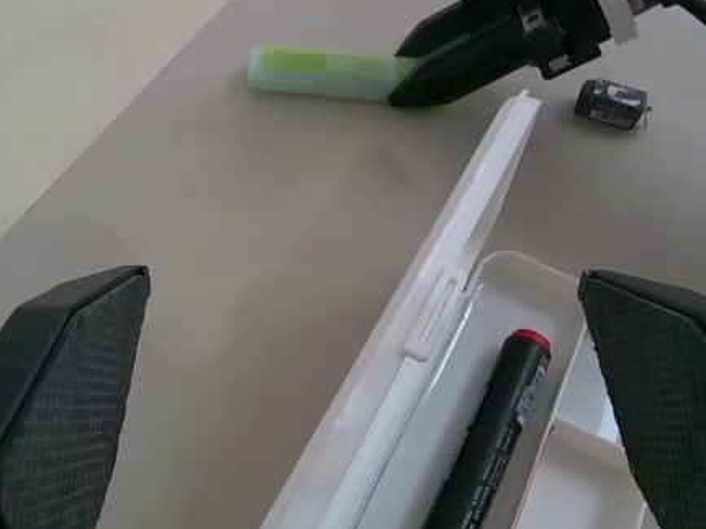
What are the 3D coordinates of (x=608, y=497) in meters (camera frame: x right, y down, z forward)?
(0.092, 0.084, 0.238)

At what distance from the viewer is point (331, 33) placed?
0.34 meters

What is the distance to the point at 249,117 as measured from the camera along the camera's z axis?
0.32m

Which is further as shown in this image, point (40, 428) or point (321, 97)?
point (321, 97)

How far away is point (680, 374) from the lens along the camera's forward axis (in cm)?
7.7

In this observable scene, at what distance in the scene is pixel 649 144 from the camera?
1.050 feet

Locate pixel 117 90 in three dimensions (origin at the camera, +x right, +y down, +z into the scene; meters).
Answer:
(-0.124, -0.091, 0.330)

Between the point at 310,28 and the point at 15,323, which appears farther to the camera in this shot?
the point at 310,28

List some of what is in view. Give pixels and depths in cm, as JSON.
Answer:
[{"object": "small dark cylinder", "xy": [611, 102], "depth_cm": 31.5}]

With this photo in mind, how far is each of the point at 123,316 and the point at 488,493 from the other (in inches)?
6.75

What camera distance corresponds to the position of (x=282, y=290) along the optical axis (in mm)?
271

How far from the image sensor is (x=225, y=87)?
0.33 metres

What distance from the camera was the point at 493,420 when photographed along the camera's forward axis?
0.23 metres

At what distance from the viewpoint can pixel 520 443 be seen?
249 millimetres

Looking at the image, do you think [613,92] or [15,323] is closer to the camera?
[15,323]

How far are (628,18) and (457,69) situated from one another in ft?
0.24

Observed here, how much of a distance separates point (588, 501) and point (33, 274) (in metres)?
0.24
